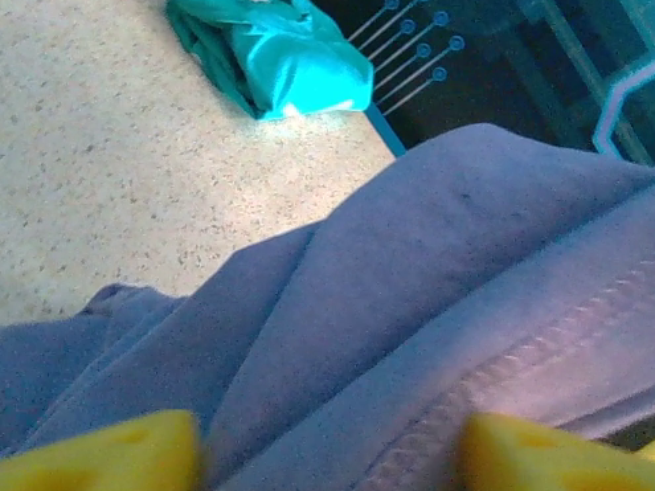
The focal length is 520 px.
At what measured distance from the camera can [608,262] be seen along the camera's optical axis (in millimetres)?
89

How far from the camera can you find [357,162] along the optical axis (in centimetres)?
60.1

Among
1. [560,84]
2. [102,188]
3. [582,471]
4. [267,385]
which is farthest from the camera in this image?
[560,84]

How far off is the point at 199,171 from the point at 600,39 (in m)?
0.48

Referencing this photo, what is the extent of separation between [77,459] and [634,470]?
7.7 cm

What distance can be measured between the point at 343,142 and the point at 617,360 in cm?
53.0

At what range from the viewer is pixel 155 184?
0.37m

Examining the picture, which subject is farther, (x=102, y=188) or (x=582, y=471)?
(x=102, y=188)

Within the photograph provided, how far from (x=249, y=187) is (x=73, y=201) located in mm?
158

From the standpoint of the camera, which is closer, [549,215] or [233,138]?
[549,215]

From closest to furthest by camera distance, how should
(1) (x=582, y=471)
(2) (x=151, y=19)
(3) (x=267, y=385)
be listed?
(1) (x=582, y=471)
(3) (x=267, y=385)
(2) (x=151, y=19)

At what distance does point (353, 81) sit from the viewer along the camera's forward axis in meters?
0.56

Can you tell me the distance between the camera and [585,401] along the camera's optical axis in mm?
87

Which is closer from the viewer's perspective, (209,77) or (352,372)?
(352,372)

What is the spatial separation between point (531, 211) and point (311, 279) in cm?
4.8

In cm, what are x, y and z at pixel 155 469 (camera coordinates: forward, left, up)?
(7.6, 2.6, -3.4)

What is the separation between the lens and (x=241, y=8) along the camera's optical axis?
0.44 metres

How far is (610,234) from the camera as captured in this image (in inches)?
3.56

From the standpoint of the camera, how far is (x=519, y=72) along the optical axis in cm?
63.4

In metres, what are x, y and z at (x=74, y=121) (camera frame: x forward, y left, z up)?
(0.344, 0.171, 0.084)

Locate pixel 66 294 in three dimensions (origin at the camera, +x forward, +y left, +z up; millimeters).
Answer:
(290, 148, -28)

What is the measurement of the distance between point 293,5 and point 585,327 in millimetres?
561

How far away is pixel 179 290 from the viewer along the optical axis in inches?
13.66
